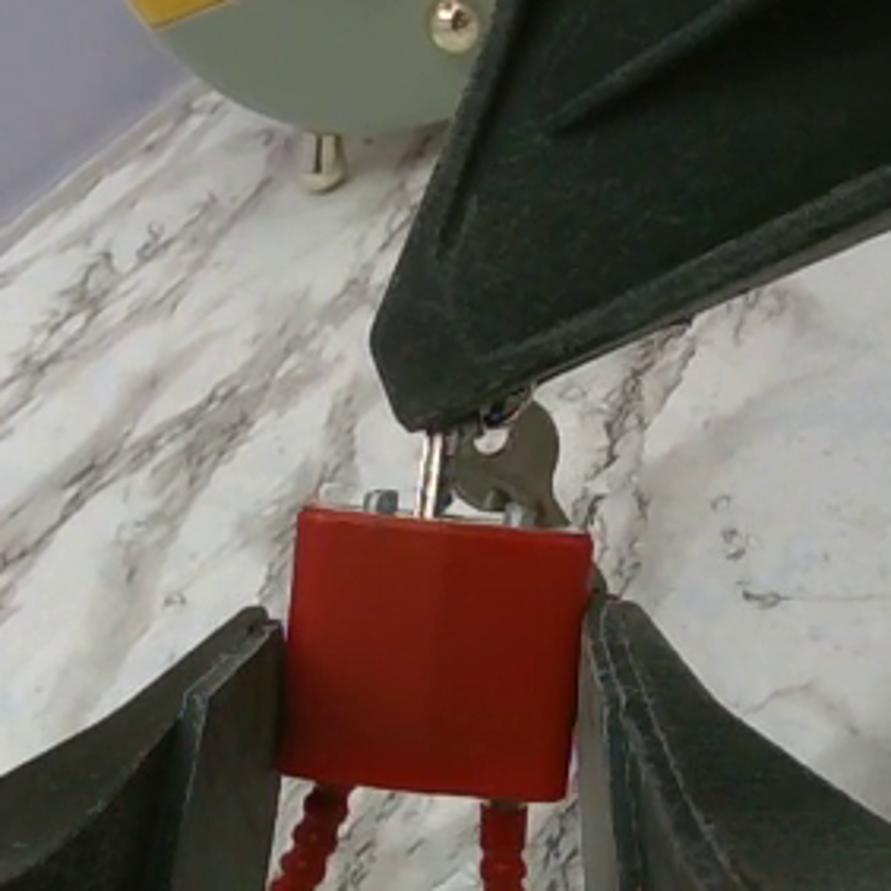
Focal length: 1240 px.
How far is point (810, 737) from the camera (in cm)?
26.9
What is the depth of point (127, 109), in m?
0.70
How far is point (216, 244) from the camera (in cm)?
54.1
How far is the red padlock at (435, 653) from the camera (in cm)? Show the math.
True size ~ 3.0 cm
Edges: (423, 790), (447, 520)
Size in the image = sqrt((447 - 423)**2 + (790 - 520)**2) = 271 px
Depth = focal length * true size / size in the image = 1240 * 3.0 / 271 = 13.7 cm
